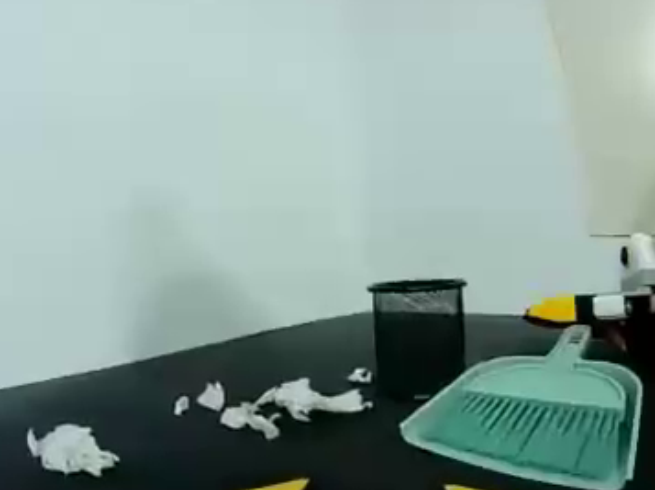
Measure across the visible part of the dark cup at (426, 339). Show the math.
Physical size ≈ 7.6 cm
Opposite edges: (375, 339), (463, 339)
Apparent size = 463 − 375 = 88 px
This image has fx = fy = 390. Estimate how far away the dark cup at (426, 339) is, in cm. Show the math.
Distance = focal length × physical size ÷ apparent size = 390 × 7.6 ÷ 88 = 33.7 cm
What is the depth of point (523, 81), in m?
0.67
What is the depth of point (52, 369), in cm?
40.6
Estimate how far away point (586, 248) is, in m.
0.65
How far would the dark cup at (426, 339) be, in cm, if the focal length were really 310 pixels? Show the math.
Distance = focal length × physical size ÷ apparent size = 310 × 7.6 ÷ 88 = 26.8 cm
